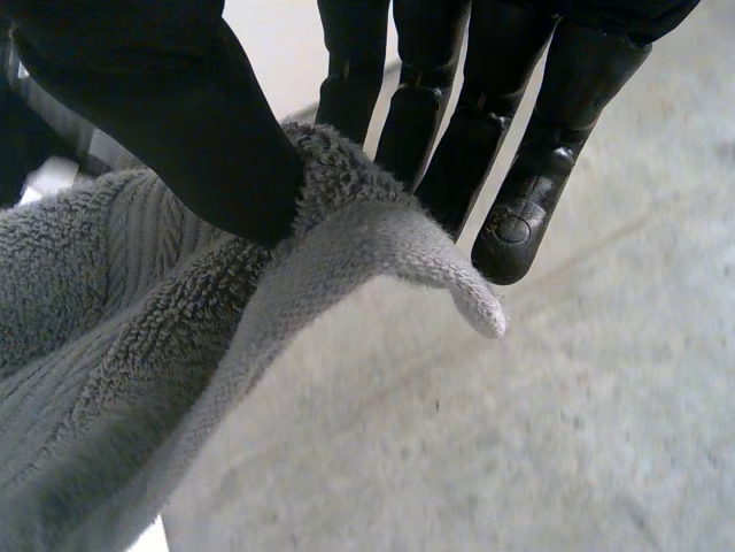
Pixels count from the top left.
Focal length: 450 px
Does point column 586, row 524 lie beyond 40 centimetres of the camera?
yes
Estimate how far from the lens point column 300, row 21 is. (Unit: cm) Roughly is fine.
About 92 centimetres from the camera.
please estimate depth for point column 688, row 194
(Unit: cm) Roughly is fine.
Maybe 71 centimetres.
